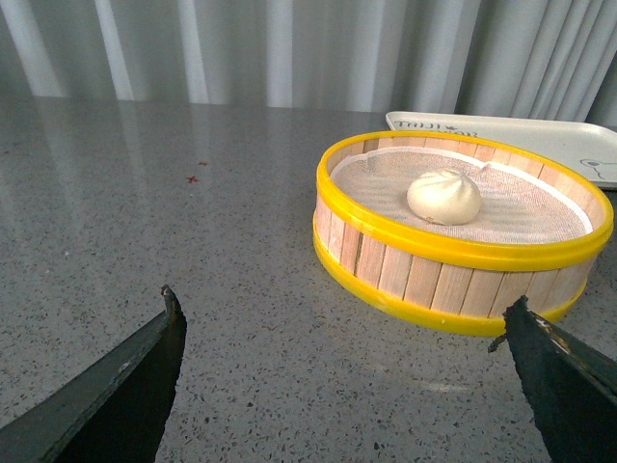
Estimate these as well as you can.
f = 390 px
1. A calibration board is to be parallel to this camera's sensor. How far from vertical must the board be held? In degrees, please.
31
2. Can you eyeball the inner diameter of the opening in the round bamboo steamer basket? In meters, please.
0.212
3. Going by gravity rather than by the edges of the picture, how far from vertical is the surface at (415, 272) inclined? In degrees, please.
4
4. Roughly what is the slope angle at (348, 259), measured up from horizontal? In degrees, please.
89
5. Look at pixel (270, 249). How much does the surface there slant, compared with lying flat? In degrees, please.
0
